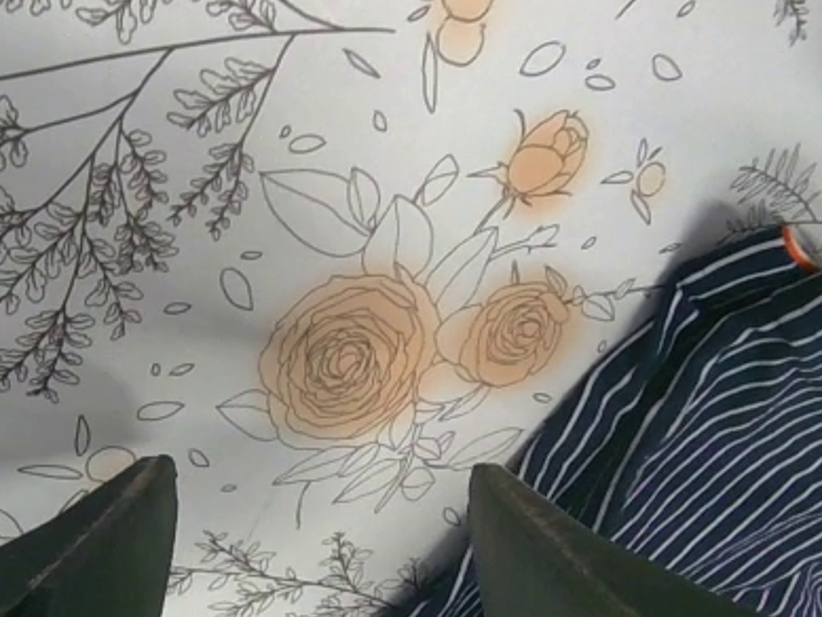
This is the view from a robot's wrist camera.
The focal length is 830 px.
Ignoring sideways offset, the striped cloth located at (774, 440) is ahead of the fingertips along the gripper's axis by 44 millimeters.
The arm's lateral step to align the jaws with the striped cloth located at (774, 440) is 118 millimeters to the right.
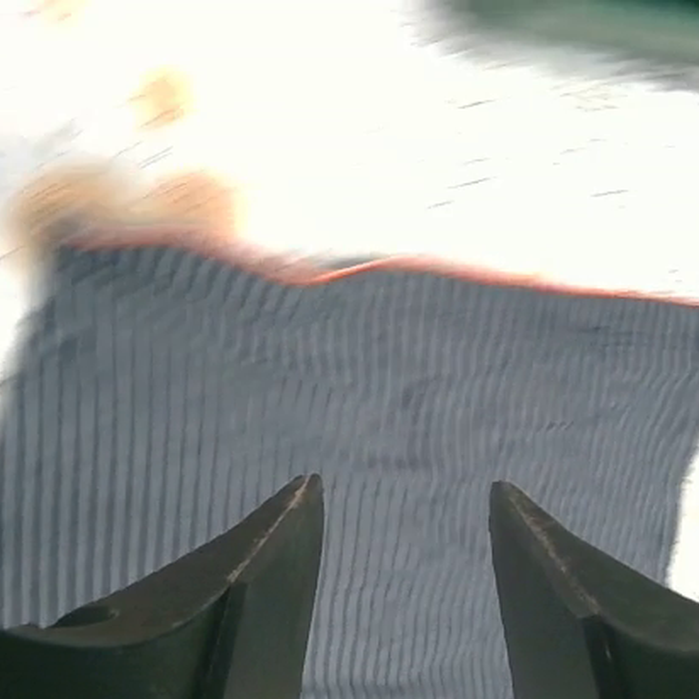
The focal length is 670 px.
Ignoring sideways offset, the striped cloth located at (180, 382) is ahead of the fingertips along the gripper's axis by 92 millimeters.
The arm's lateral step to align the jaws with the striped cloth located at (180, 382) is 89 millimeters to the left.
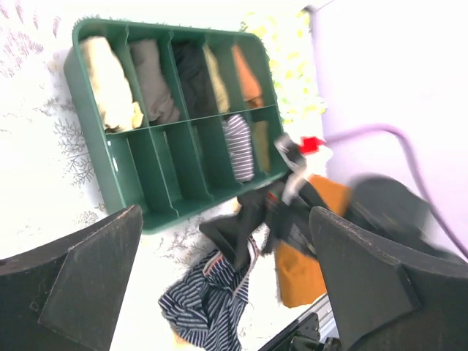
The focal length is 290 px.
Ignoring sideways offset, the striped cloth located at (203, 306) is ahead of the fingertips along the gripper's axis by 44 millimeters.
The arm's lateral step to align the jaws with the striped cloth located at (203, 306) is 36 millimeters to the left.
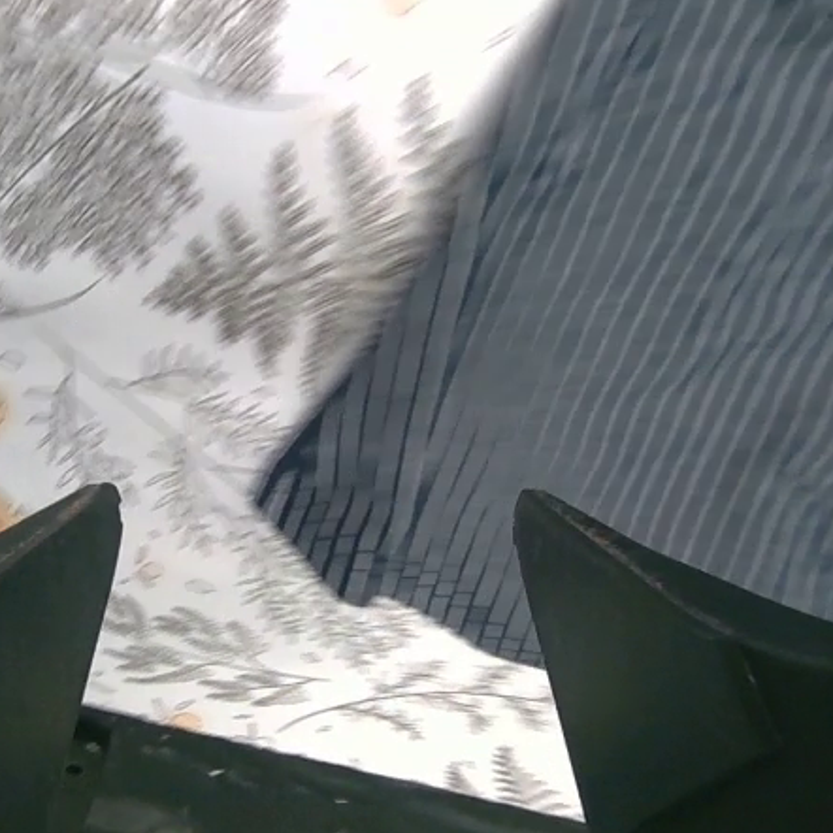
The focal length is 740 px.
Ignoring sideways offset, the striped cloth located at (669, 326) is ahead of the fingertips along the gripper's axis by 72 millimeters.
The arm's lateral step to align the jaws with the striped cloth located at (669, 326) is 99 millimeters to the right.
